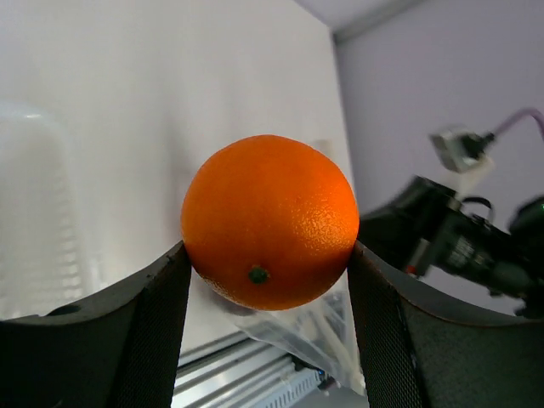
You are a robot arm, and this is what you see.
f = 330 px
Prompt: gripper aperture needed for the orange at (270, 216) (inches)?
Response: 2.6 in

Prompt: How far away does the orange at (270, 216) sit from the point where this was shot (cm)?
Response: 10.9 cm

